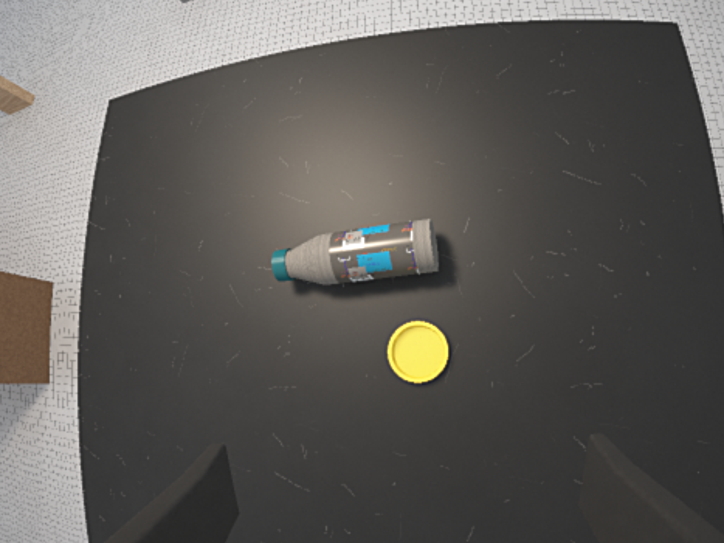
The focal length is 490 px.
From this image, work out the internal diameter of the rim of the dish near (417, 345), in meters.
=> 0.05
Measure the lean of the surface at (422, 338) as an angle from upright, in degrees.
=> 90
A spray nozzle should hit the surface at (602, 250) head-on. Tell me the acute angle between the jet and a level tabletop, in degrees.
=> 90
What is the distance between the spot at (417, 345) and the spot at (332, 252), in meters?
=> 0.11
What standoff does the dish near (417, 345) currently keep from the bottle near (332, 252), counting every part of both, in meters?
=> 0.04
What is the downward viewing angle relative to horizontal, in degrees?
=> 71
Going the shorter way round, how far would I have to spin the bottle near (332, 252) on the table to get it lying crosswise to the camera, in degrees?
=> 4
